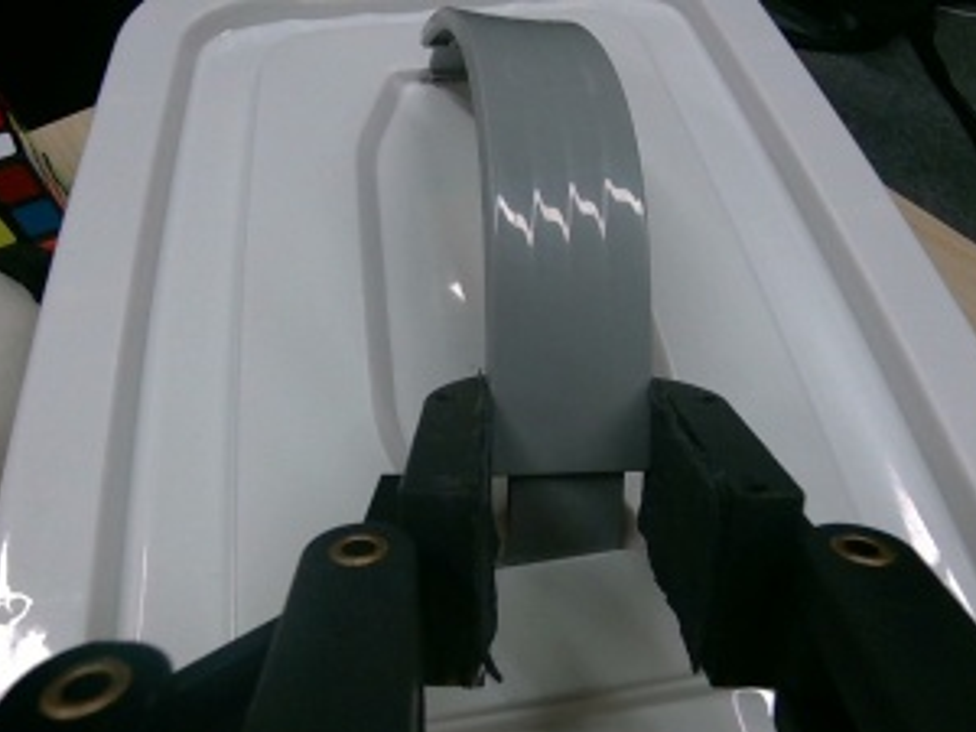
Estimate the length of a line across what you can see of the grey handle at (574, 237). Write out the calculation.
Actual span ≈ 2.5 cm
Edges: (487, 251), (645, 226)
Apparent span = √((645 - 487)² + (251 - 226)²) = 160 px
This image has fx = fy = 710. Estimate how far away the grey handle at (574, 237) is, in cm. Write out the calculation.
Distance = focal length × actual span / apparent span = 710 × 2.5 / 160 = 11.1 cm
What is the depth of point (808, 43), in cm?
148.6
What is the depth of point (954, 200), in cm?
124.8
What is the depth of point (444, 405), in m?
0.095
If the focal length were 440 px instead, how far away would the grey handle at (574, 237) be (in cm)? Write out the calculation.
Distance = focal length × actual span / apparent span = 440 × 2.5 / 160 = 6.9 cm
